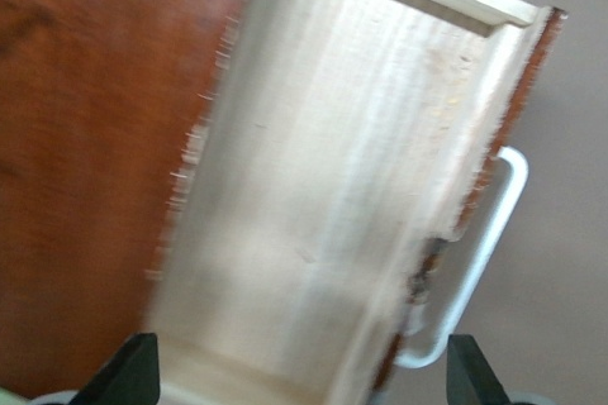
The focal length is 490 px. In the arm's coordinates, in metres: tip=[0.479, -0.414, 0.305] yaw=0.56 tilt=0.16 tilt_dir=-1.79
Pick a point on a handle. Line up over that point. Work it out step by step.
Handle: pixel (499, 208)
Going straight down, the gripper lands at: (352, 197)
Gap right in the image ≈ 0.099 m
Gap up in the image ≈ -0.001 m
Image right, in the arm's axes = (cos(yaw), sin(yaw)) = (cos(0.56), sin(0.56)) = (0.847, 0.531)
Image up, in the arm's axes = (-sin(yaw), cos(yaw)) = (-0.531, 0.847)
Move = gap right · image right + gap up · image up = 0.099 · (0.847, 0.531) + (-0.001) · (-0.531, 0.847) = (0.084, 0.052) m
Target = tip + move = (0.479, -0.414) + (0.084, 0.052) = (0.563, -0.362) m
Length of the move = √(0.084² + 0.052²) = 0.099 m
Already lined up (within 0.02 m)? 0.099 ≥ 0.02, so no
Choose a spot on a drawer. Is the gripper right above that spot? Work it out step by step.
Drawer: pixel (378, 68)
Going straight down, the gripper lands at: (352, 197)
Gap right in the image ≈ 0.019 m
Gap up in the image ≈ 0.091 m
Image right, in the arm's axes = (cos(yaw), sin(yaw)) = (cos(0.56), sin(0.56)) = (0.847, 0.531)
Image up, in the arm's axes = (-sin(yaw), cos(yaw)) = (-0.531, 0.847)
Move = gap right · image right + gap up · image up = 0.019 · (0.847, 0.531) + 0.091 · (-0.531, 0.847) = (-0.032, 0.087) m
Target = tip + move = (0.479, -0.414) + (-0.032, 0.087) = (0.447, -0.327) m
Length of the move = √((-0.032)² + 0.087²) = 0.093 m
Lined up (within 0.02 m)? 0.093 ≥ 0.02, so no
